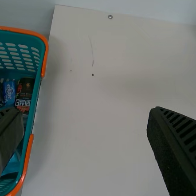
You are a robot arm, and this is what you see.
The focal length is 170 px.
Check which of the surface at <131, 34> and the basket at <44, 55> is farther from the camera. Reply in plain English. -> As for the surface at <131, 34> and the basket at <44, 55>, the farther away is the surface at <131, 34>.
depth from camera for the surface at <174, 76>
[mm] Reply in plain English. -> In camera coordinates, the surface at <174, 76> has a depth of 491 millimetres.
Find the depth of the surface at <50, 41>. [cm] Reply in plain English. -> From where the picture was taken, the surface at <50, 41> is about 47.2 centimetres away.
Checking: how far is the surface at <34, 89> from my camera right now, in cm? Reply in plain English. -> The distance between the lens and the surface at <34, 89> is 35.7 centimetres.
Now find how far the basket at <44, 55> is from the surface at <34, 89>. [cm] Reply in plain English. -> A string stretched from the surface at <34, 89> to the basket at <44, 55> would measure 8.4 centimetres.
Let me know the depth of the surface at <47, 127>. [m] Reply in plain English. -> In camera coordinates, the surface at <47, 127> has a depth of 0.398 metres.
